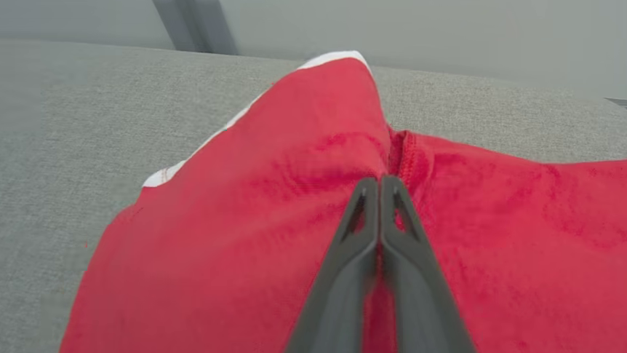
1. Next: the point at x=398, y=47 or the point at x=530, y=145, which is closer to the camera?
The point at x=530, y=145
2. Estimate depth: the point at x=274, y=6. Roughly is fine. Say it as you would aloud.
Fifty-nine centimetres
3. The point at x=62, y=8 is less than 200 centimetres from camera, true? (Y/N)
Y
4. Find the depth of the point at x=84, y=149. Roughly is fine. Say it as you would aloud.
Twenty-eight centimetres
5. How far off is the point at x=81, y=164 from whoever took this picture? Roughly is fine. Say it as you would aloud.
Twenty-seven centimetres
